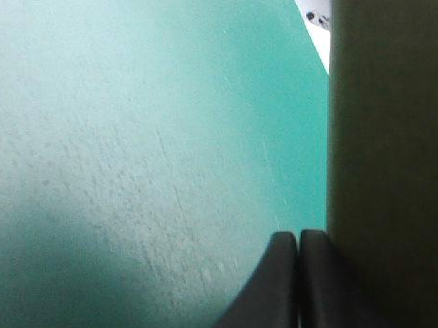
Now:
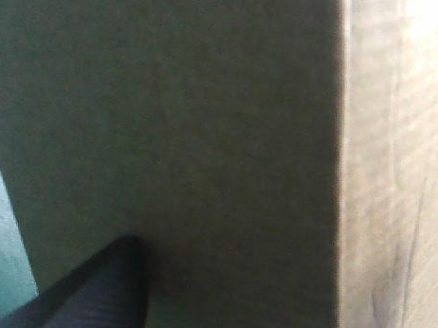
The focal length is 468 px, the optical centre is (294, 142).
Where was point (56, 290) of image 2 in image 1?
on the gripper
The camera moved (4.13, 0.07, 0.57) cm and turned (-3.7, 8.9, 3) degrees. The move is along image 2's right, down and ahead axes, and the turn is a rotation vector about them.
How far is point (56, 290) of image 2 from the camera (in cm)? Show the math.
Same point in image 1: it moves with the camera, so can't triangulate
Depth by eye ~ 9.0 cm
